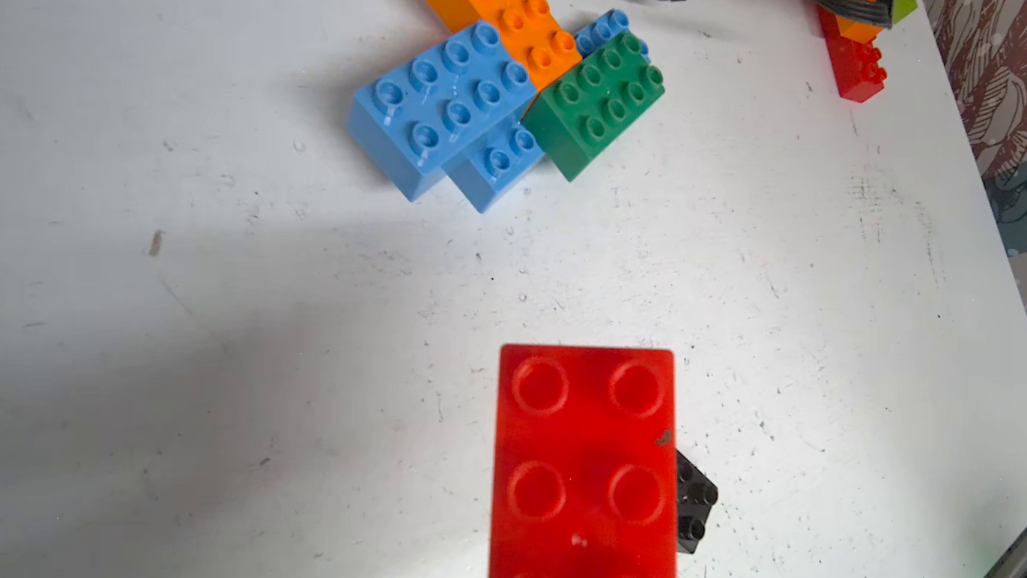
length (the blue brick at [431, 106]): 6.9 centimetres
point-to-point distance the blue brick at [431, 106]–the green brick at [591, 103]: 7.3 centimetres
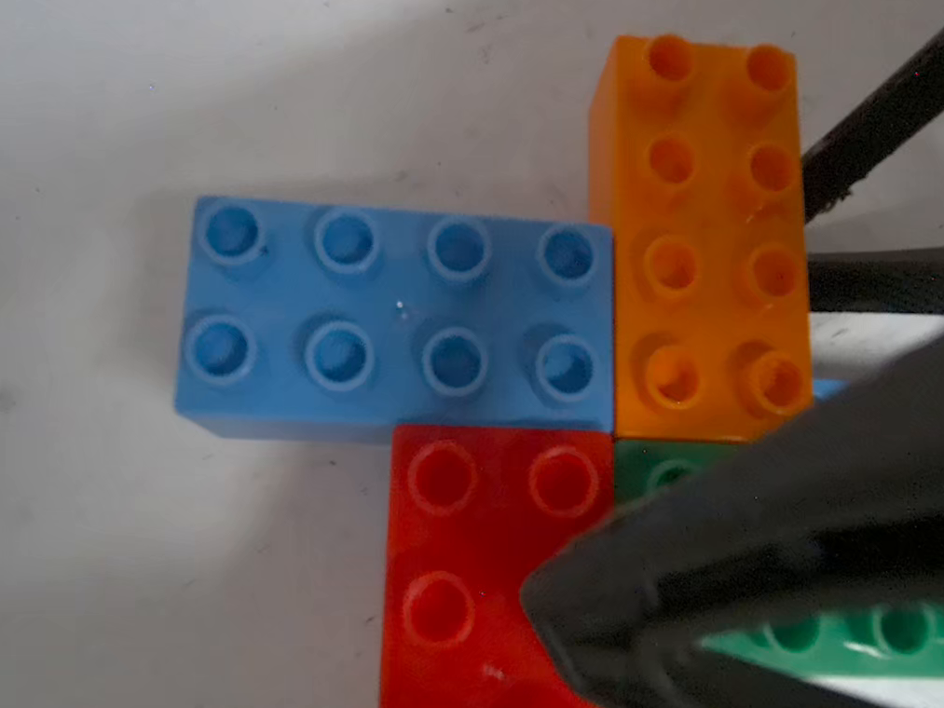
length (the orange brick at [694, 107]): 5.9 centimetres
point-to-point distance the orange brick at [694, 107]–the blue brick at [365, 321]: 6.2 centimetres
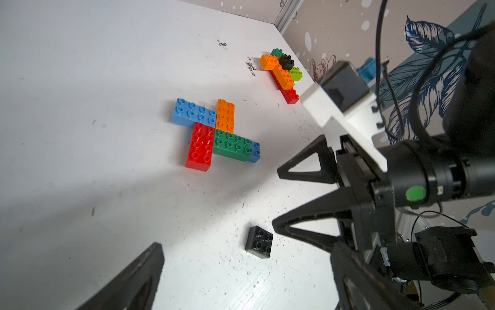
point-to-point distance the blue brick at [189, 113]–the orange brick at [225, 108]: 6.8 centimetres
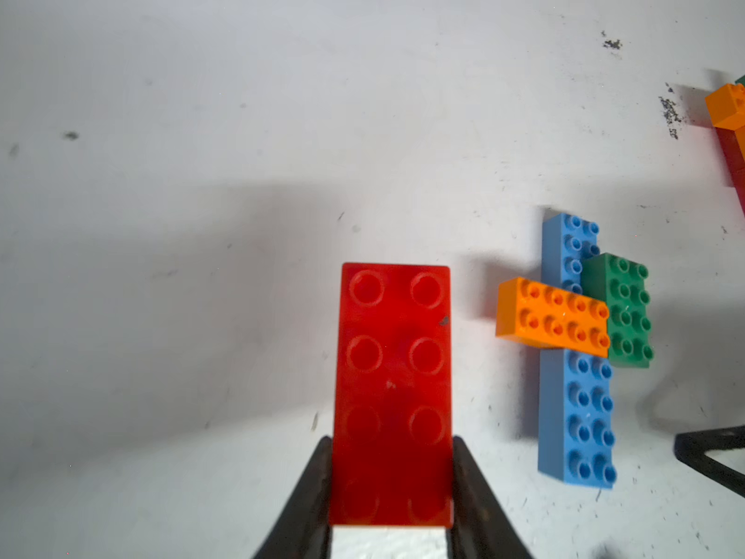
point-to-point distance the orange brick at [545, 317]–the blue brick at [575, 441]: 6.2 centimetres
